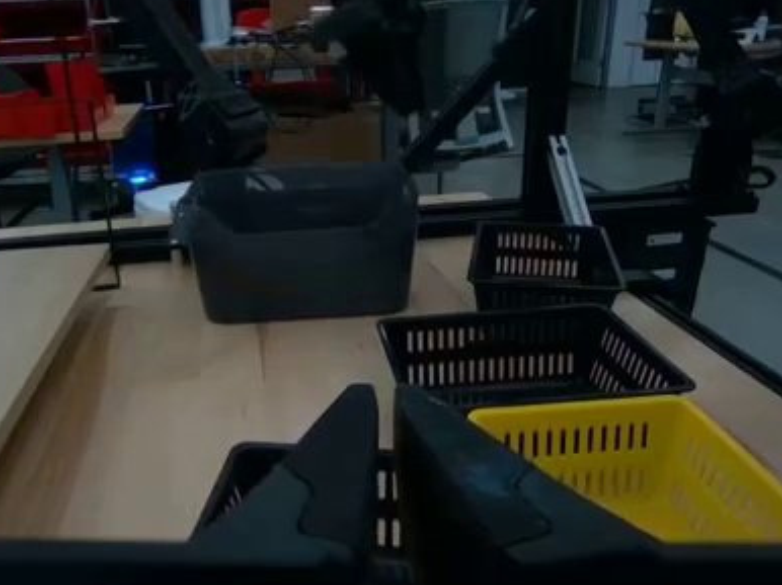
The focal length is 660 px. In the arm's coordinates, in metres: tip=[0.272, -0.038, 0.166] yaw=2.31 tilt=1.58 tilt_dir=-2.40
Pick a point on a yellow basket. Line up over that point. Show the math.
Yellow basket: at (639, 452)
Spot straight below the gripper: below the image
Offset right in the image ≈ 0.138 m
Offset up in the image ≈ 0.193 m
Image right, in the arm's axes = (cos(yaw), sin(yaw)) = (cos(2.31), sin(2.31)) = (-0.674, 0.739)
Image up, in the arm's axes = (-sin(yaw), cos(yaw)) = (-0.739, -0.674)
Move = offset right × image right + offset up × image up = 0.138 × (-0.674, 0.739) + 0.193 × (-0.739, -0.674) = (-0.236, -0.028) m
Target = tip + move = (0.272, -0.038) + (-0.236, -0.028) = (0.036, -0.066) m
Length of the move = √((-0.236)² + (-0.028)²) = 0.238 m
Lined up before the move (within 0.02 m)? 0.238 ≥ 0.02, so no
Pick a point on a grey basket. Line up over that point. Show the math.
Grey basket: at (282, 249)
Spot straight below the gripper: below the image
Offset right in the image ≈ -0.058 m
Offset up in the image ≈ 0.423 m
Image right, in the arm's axes = (cos(yaw), sin(yaw)) = (cos(2.31), sin(2.31)) = (-0.674, 0.739)
Image up, in the arm's axes = (-sin(yaw), cos(yaw)) = (-0.739, -0.674)
Move = offset right × image right + offset up × image up = -0.058 × (-0.674, 0.739) + 0.423 × (-0.739, -0.674) = (-0.274, -0.328) m
Target = tip + move = (0.272, -0.038) + (-0.274, -0.328) = (-0.002, -0.366) m
Length of the move = √((-0.274)² + (-0.328)²) = 0.427 m
Lined up before the move (within 0.02 m)? 0.427 ≥ 0.02, so no
